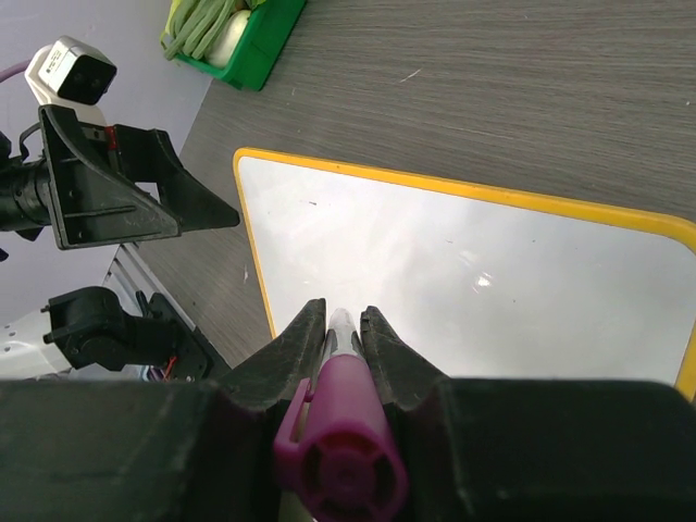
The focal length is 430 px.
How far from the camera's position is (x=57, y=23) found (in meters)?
0.606

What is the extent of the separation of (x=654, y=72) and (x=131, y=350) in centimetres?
56.9

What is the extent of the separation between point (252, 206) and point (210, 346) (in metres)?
0.270

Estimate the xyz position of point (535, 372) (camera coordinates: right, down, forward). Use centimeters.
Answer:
(8.6, 5.2, 19.6)

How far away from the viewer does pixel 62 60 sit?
12.65 inches

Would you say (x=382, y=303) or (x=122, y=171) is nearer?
(x=382, y=303)

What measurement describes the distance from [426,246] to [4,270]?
0.770 m

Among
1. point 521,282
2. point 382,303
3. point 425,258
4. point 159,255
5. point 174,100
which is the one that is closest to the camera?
point 521,282

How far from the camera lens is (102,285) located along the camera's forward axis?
793 mm

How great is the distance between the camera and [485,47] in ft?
1.227

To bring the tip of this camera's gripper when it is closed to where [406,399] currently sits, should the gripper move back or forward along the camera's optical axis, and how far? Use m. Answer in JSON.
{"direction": "back", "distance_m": 0.109}

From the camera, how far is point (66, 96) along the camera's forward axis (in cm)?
33.5

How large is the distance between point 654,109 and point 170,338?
1.812 ft

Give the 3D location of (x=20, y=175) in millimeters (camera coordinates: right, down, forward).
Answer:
(-270, -70, 344)

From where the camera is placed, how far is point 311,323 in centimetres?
12.0

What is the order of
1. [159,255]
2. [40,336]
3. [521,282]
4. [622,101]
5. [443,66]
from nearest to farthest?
[521,282]
[622,101]
[443,66]
[40,336]
[159,255]

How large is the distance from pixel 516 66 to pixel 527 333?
0.255 meters

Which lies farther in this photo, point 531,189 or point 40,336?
point 40,336

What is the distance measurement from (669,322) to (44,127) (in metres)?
0.367

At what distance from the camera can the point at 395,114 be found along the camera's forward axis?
0.424 meters

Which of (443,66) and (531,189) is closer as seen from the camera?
(531,189)

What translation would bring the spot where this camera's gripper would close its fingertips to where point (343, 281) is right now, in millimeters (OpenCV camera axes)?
(-2, -4, 133)

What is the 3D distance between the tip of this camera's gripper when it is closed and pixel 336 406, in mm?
85

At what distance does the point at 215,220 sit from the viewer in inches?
15.62

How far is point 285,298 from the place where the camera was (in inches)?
13.63

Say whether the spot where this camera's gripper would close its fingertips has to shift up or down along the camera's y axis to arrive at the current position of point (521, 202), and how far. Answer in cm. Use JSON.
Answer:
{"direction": "up", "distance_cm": 4.1}

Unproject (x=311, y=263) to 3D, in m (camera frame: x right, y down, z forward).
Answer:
(-0.027, 0.002, 0.302)
